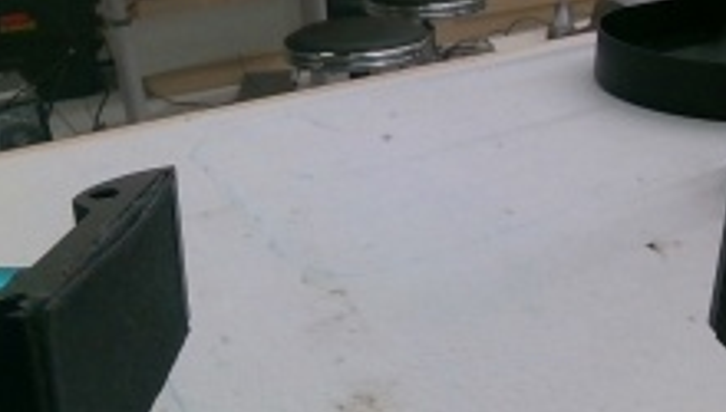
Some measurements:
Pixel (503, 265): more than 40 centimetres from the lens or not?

no

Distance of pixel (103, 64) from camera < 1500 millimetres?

no

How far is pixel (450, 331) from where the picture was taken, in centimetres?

22.5 centimetres

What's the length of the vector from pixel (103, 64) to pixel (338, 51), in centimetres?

141.2 centimetres

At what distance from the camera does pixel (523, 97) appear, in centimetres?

42.5 centimetres

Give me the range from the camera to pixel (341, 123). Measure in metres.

0.401 metres

